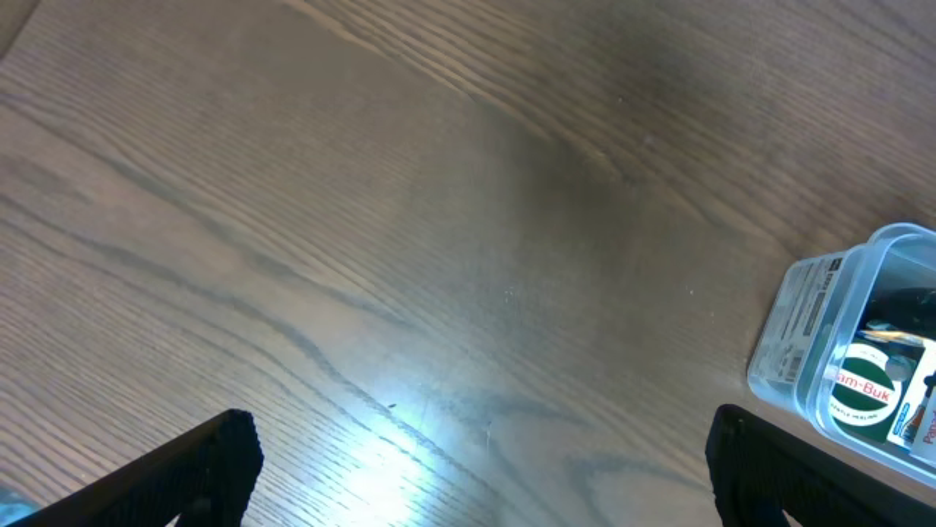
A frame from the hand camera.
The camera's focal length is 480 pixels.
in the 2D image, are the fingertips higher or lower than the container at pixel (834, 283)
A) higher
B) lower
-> B
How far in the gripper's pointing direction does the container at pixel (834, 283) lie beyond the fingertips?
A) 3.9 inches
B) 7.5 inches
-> B
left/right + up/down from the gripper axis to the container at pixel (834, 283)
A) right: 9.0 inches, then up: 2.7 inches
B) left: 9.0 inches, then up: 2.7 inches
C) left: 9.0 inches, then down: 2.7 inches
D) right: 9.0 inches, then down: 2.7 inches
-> D
